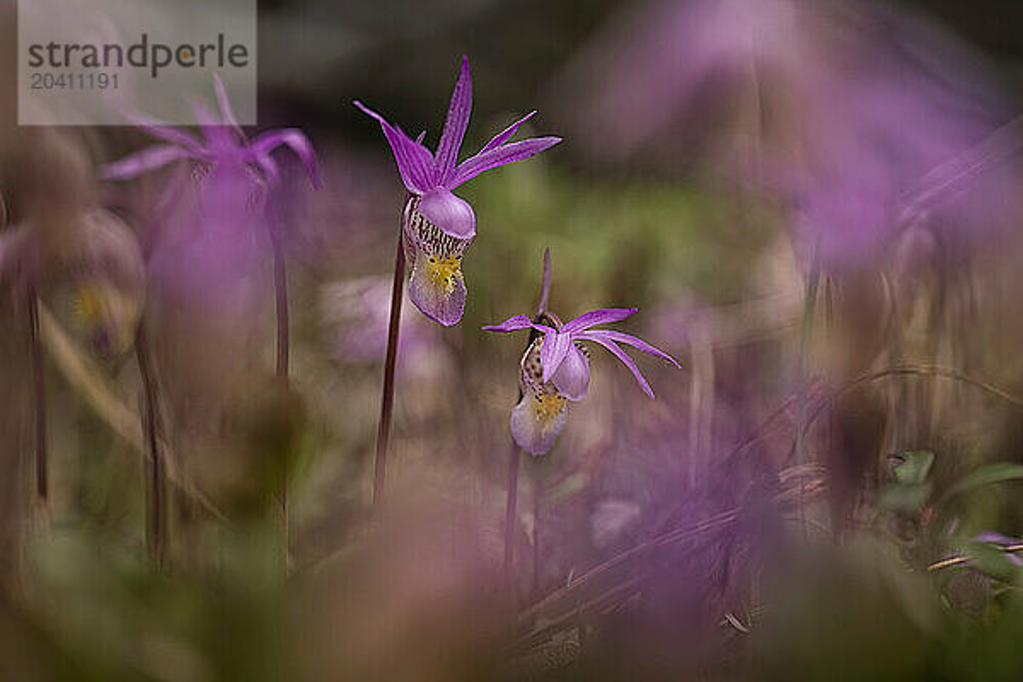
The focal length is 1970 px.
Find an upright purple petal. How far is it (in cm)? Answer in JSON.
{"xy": [454, 125], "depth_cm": 28.1}
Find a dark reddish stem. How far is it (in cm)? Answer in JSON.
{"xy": [280, 341], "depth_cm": 30.7}
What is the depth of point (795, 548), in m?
0.214
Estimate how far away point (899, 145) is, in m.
0.392
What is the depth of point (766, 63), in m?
0.411
